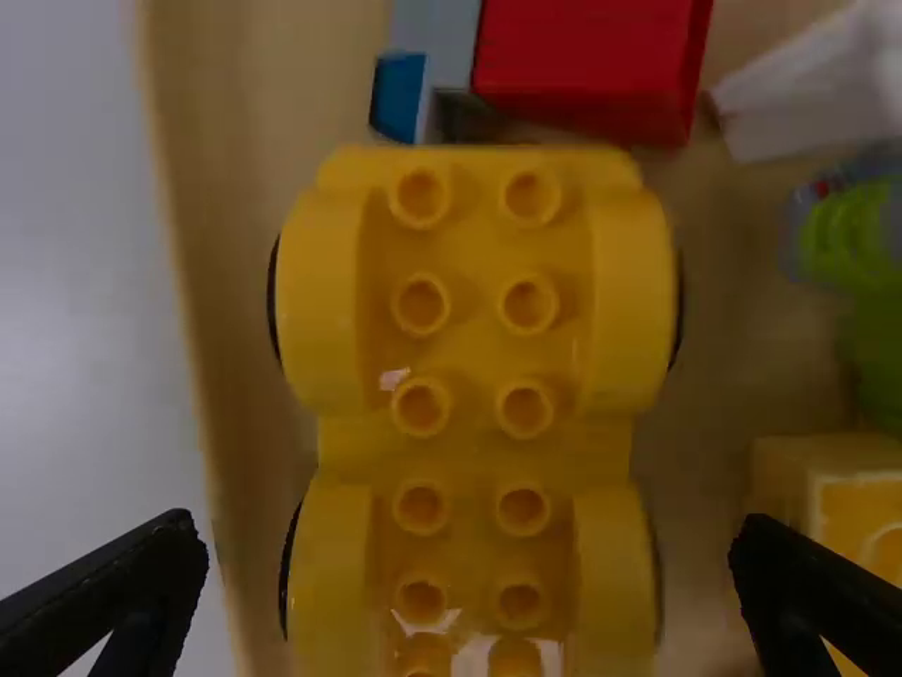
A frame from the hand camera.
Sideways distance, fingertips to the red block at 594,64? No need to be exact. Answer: My estimate is 0.02 m to the right.
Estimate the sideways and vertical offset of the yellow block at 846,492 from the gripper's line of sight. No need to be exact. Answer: Go 0.06 m to the right and 0.01 m up.
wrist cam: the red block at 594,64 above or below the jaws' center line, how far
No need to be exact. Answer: That's 0.07 m up, gripper frame.
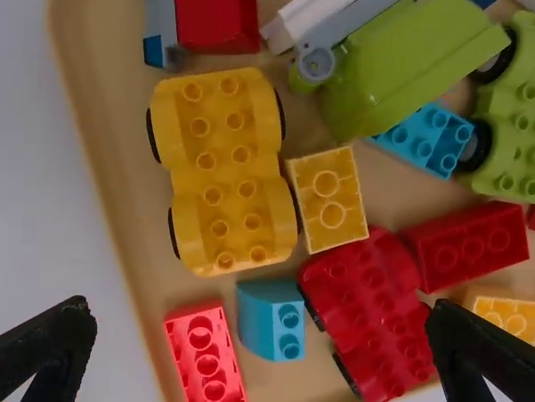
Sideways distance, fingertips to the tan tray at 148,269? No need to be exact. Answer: My estimate is 0.06 m to the left.
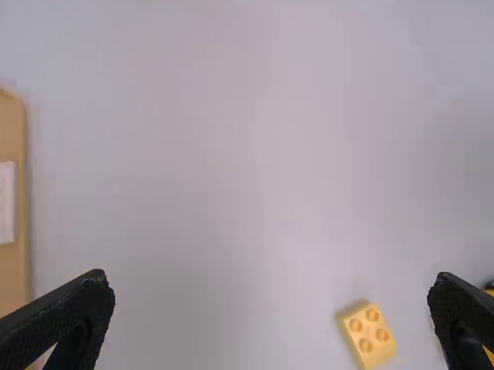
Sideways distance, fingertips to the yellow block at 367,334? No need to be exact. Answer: My estimate is 0.08 m to the right.
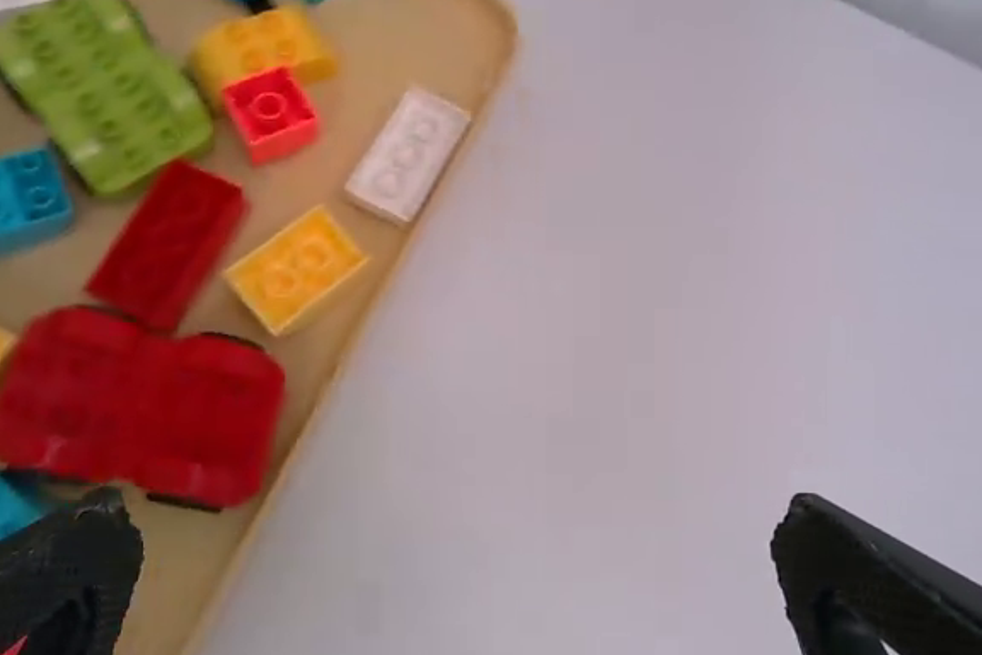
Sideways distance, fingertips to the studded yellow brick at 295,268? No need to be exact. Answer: My estimate is 0.06 m to the left.
